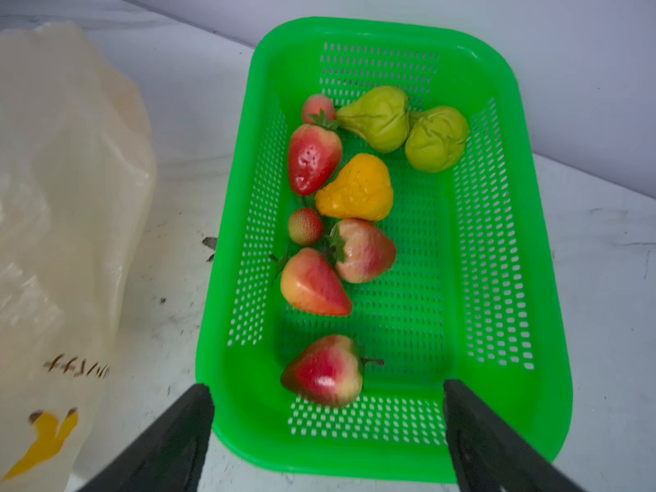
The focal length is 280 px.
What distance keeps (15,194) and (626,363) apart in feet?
1.760

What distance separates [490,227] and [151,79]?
1.504 feet

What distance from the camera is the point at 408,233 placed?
32.2 cm

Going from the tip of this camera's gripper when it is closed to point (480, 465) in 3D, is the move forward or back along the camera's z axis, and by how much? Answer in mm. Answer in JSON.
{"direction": "back", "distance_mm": 18}

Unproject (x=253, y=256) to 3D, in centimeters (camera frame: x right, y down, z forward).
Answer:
(-6.7, 0.9, 24.8)

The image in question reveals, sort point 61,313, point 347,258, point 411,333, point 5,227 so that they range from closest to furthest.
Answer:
point 5,227 < point 61,313 < point 347,258 < point 411,333

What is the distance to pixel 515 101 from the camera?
26.3 centimetres

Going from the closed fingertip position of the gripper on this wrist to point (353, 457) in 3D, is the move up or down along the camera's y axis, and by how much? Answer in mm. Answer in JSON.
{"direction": "down", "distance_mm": 82}

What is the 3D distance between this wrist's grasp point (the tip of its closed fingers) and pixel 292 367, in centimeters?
15.9

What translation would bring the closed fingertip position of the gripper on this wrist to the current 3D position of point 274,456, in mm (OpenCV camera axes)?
(-32, 80, 87)

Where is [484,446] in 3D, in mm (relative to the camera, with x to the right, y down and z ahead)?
(40, 48, 73)

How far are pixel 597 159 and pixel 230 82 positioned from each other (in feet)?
1.639

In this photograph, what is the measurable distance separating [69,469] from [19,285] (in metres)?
0.138

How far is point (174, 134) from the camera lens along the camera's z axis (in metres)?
0.349

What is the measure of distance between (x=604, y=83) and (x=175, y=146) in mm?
489

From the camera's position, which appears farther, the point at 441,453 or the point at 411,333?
the point at 411,333

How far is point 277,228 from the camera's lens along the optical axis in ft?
0.985

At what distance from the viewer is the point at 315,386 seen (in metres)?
0.228

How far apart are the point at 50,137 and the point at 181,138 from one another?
0.615 feet

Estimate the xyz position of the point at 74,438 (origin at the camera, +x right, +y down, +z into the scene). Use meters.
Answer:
(-0.186, 0.132, 0.203)

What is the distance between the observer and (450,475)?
7.22 inches

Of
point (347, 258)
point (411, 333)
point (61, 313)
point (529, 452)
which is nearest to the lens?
point (529, 452)

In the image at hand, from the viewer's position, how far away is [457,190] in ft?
1.045

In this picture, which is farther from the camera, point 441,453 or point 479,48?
point 479,48

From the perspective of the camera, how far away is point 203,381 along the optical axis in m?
0.189

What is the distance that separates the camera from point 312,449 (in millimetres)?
186

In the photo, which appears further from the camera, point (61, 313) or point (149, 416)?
point (149, 416)
